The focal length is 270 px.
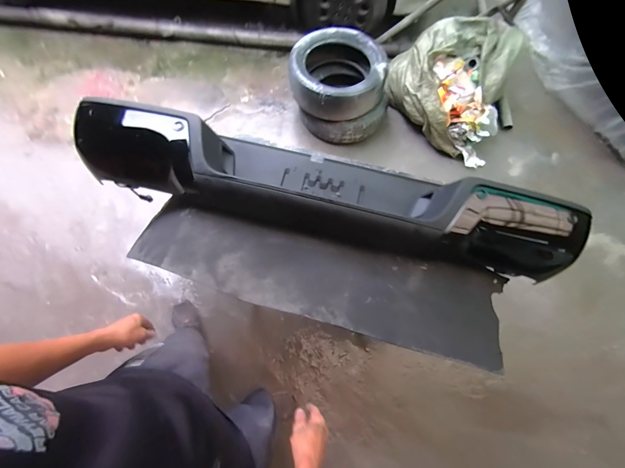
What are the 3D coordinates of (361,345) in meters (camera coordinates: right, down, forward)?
(0.236, 0.535, 1.320)

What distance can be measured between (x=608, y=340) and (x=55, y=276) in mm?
2758

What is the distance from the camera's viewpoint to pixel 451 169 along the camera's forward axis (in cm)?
171.6

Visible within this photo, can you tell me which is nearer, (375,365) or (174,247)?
(174,247)

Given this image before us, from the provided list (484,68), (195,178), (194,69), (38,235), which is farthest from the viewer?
(194,69)

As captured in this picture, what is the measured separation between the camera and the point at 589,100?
6.062 ft

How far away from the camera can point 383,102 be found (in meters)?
1.666

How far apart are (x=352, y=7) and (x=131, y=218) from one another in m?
1.943

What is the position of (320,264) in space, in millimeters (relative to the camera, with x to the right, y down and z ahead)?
(25, 93, 840)

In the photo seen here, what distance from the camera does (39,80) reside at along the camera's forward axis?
66.02 inches

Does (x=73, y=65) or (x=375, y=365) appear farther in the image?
(x=73, y=65)

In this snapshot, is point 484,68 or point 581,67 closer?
point 484,68

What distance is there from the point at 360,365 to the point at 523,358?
2.588 ft

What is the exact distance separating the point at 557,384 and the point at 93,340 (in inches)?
69.53

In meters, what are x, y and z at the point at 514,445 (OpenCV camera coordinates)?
(0.887, 0.928, 1.208)

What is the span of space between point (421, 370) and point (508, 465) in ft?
1.594

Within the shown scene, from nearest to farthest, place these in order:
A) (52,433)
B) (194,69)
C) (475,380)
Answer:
(52,433) < (475,380) < (194,69)

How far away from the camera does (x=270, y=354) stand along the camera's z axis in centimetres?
128.9

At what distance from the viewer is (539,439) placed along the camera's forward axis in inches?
46.34

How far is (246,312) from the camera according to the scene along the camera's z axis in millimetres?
1333

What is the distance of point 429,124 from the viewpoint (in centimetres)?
157.5

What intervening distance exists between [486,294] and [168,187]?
1075 millimetres

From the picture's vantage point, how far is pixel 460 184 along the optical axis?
77.8cm
